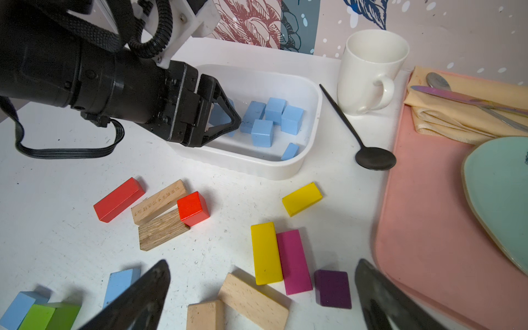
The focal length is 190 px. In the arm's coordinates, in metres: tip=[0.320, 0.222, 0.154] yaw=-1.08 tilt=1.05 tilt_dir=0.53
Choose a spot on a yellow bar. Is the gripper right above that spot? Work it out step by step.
Yellow bar: at (265, 251)
Spot straight below the gripper: (270, 282)
Offset right in the image: about -0.005 m
Offset up in the image: about 0.027 m
Image right, in the arm's axes = (cos(yaw), sin(yaw)) = (cos(-1.08), sin(-1.08)) = (0.471, -0.882)
Image up, in the arm's axes = (-sin(yaw), cos(yaw)) = (0.882, 0.471)
Move = offset right * image right + offset up * image up = -0.005 * (0.471, -0.882) + 0.027 * (0.882, 0.471) = (0.021, 0.017) m
Target = tip + move = (0.320, 0.222) + (0.021, 0.017) = (0.341, 0.239) m
Length of the move = sqrt(0.021^2 + 0.017^2) = 0.027 m
Lined up (within 0.02 m)? 0.027 >= 0.02, so no
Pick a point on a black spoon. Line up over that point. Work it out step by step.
Black spoon: at (371, 159)
Spot straight below the gripper: (270, 282)
Offset right in the image: about 0.146 m
Offset up in the image: about 0.140 m
Image right, in the arm's axes = (cos(yaw), sin(yaw)) = (cos(-1.08), sin(-1.08)) = (0.471, -0.882)
Image up, in the arm's axes = (-sin(yaw), cos(yaw)) = (0.882, 0.471)
Move = offset right * image right + offset up * image up = 0.146 * (0.471, -0.882) + 0.140 * (0.882, 0.471) = (0.192, -0.063) m
Target = tip + move = (0.320, 0.222) + (0.192, -0.063) = (0.512, 0.159) m
Length of the move = sqrt(0.192^2 + (-0.063)^2) = 0.202 m
Lined up before moving (within 0.02 m)? 0.202 >= 0.02, so no
